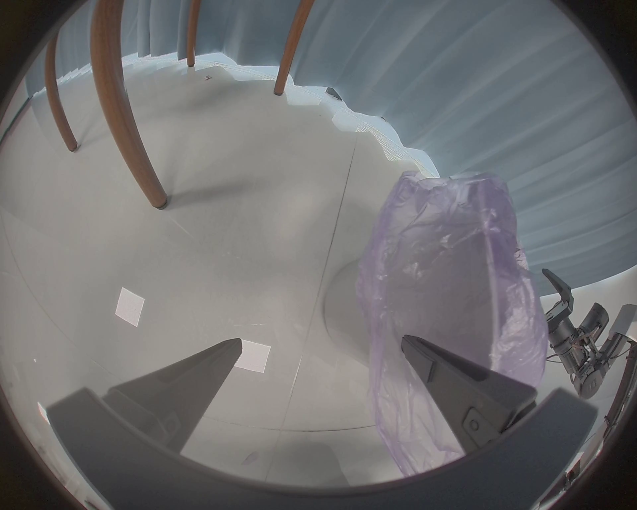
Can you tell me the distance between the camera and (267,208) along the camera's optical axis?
280mm

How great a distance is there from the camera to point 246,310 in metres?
0.234

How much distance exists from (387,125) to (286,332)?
28.62 inches

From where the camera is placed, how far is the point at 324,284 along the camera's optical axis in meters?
0.284

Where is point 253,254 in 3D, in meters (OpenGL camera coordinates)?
(-0.099, 0.002, -0.255)

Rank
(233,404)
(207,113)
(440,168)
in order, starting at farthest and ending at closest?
(440,168) → (207,113) → (233,404)

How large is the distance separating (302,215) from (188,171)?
22.2 centimetres

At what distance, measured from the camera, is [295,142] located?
0.337 m

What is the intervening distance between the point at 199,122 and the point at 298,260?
14.58 inches

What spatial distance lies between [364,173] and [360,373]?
43.5 centimetres

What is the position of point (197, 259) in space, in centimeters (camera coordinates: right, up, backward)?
(-17.8, -0.5, -22.2)

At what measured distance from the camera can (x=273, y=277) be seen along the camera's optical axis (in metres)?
0.259

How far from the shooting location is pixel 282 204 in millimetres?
292

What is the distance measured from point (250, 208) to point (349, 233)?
0.185m

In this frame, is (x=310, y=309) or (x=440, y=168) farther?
(x=440, y=168)

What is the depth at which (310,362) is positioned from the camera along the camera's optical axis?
0.246 m

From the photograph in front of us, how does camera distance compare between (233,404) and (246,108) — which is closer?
(233,404)

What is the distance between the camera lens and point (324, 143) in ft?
1.205

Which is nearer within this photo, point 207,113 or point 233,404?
point 233,404

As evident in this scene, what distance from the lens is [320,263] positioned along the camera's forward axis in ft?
0.956

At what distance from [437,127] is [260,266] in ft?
1.953

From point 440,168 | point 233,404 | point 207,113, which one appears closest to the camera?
point 233,404

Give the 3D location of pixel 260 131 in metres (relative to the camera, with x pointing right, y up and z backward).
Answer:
(-0.125, 0.269, -0.312)
